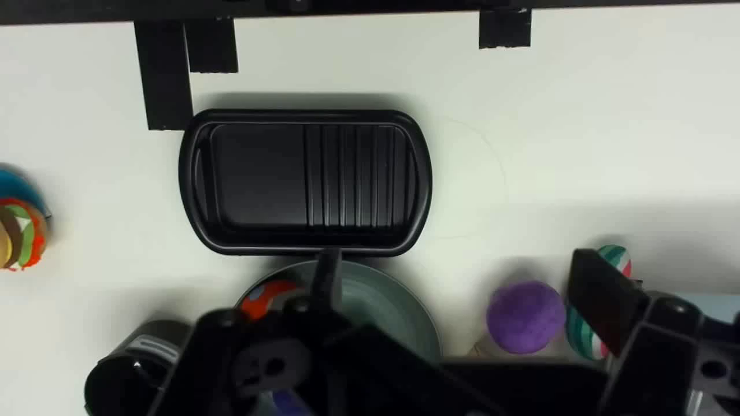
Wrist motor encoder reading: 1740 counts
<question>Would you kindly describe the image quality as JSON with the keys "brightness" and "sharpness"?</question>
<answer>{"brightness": "bright tabletop with dark foreground", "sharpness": "slightly soft"}</answer>
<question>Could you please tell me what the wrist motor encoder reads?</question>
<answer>The wrist motor encoder reads 1740 counts.</answer>
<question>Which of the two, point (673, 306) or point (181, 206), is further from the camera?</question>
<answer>point (181, 206)</answer>
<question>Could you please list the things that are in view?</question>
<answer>In view are a black tray, a round plate or bowl, a purple ball, a black cup-like object, some colorful toys, strips of black tape and dark gripper parts on a white surface.</answer>
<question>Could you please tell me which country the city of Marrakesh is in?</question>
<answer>Morocco</answer>
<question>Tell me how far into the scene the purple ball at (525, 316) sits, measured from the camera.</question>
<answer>42.8 centimeters</answer>
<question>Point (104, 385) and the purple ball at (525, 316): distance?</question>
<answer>45.8 centimeters</answer>
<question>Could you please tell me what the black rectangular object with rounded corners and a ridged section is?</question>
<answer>A black tray</answer>
